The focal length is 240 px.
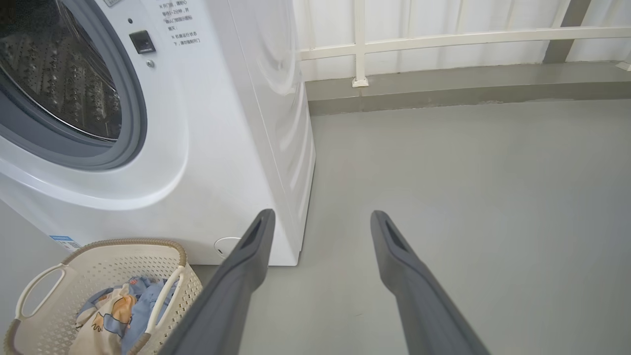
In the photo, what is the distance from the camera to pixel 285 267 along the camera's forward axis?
0.53m

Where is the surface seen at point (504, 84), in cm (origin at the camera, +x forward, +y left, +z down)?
(89.4, -71.6, -35.4)

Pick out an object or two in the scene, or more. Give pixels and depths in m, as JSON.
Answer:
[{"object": "white railing", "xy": [443, 40], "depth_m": 0.923}, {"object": "basket", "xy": [113, 261], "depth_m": 0.511}]

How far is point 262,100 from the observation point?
1.103 feet

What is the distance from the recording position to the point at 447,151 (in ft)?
2.43

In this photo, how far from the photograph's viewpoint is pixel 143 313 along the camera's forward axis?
0.43 m

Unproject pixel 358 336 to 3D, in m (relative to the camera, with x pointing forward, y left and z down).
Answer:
(0.412, -0.073, 0.271)

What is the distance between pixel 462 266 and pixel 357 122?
63.9 cm

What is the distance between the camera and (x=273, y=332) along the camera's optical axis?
1.434 ft

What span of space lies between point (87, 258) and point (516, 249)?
88.2 centimetres

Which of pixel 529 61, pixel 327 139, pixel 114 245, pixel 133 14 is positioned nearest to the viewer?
pixel 133 14

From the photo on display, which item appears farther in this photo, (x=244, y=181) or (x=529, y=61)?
(x=529, y=61)

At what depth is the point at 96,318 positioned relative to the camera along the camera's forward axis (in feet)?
1.35

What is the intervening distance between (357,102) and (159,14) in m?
0.85

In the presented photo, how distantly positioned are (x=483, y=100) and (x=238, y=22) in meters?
1.00

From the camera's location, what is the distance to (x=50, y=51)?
1.670ft

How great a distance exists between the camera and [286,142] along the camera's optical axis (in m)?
0.45
